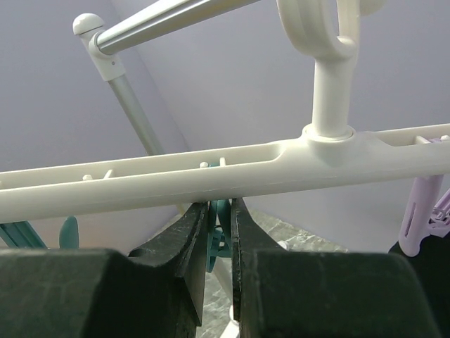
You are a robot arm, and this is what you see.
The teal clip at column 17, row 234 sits 100 millimetres from the gripper's fingertips.
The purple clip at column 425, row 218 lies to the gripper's right.
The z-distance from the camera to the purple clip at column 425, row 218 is 146 millimetres.
